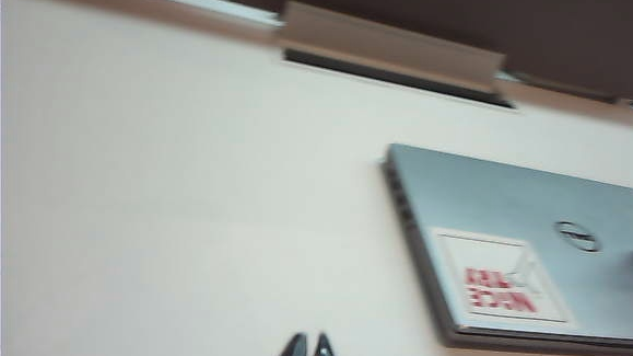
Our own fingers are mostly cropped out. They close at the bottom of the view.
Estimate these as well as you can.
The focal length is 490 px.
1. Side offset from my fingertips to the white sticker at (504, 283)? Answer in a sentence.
I'd say 0.112 m to the right.
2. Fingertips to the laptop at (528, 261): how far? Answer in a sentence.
I estimate 0.334 m.
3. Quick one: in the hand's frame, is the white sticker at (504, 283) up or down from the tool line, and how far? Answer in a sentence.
Move 0.176 m down.
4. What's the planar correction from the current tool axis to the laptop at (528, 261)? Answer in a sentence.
It's 0.141 m to the right and 0.185 m down.
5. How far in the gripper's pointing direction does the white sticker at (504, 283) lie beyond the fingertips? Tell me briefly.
0.205 m ahead.
